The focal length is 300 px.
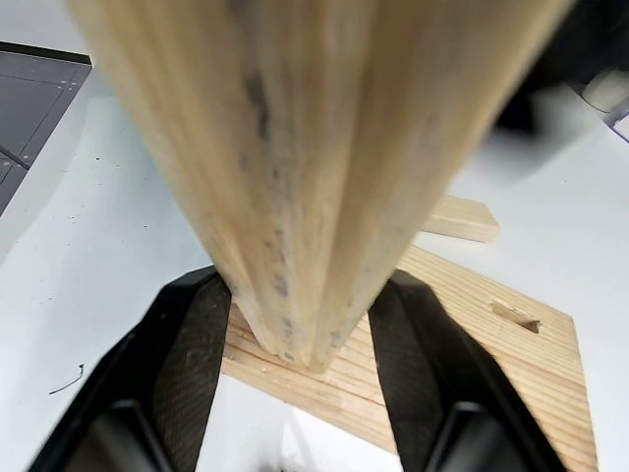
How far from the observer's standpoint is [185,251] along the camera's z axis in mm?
208

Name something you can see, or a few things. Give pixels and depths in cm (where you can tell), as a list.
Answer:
- board (536,369): 15.6 cm
- leg (314,166)

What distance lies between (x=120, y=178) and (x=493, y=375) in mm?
260

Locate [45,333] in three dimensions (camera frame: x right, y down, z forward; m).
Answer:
(-0.145, 0.045, 0.164)

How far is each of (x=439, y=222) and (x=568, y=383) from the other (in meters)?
0.144

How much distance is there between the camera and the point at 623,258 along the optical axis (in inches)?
12.09

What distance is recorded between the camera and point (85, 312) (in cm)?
17.5

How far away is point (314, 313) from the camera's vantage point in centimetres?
7.8

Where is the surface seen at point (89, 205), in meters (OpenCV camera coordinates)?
(-0.154, -0.034, 0.212)

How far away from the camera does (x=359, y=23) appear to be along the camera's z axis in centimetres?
4.2

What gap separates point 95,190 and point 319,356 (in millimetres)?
210

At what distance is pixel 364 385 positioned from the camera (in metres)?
0.132

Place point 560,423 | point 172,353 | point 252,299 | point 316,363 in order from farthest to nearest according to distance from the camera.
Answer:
point 560,423
point 316,363
point 252,299
point 172,353

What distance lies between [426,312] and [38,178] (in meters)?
0.273

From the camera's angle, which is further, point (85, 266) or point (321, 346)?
point (85, 266)

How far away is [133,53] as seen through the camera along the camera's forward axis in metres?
0.045

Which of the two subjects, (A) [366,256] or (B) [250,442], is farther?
(B) [250,442]

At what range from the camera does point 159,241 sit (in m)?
0.208
